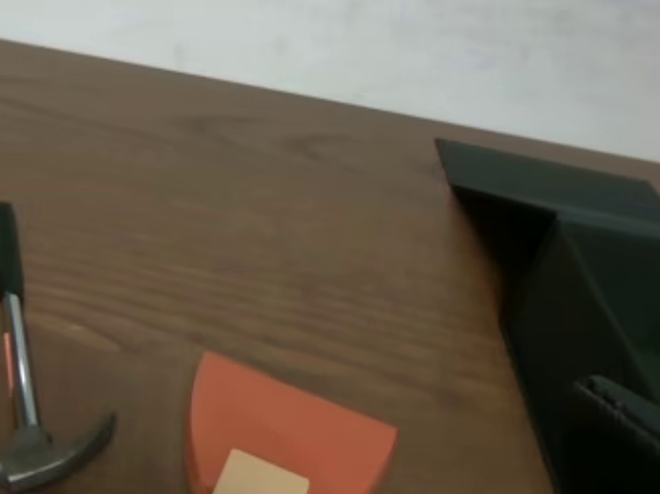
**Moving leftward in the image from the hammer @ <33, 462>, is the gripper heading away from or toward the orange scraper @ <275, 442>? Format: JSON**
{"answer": "away from"}

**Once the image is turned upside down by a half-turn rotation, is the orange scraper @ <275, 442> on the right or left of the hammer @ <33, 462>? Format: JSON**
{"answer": "left"}

